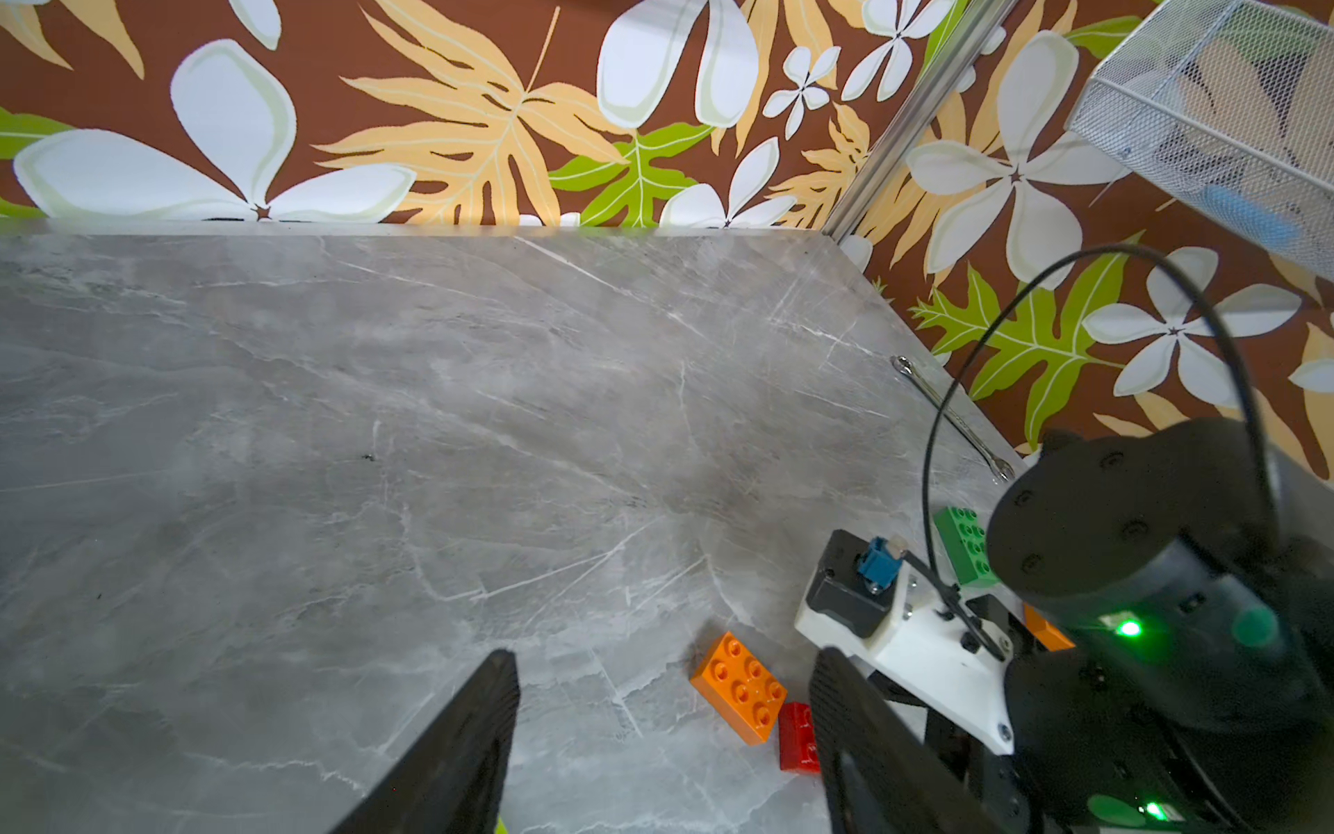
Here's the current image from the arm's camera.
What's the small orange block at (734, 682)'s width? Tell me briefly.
About 3.5 centimetres across.

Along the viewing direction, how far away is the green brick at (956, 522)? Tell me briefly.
About 42.6 centimetres.

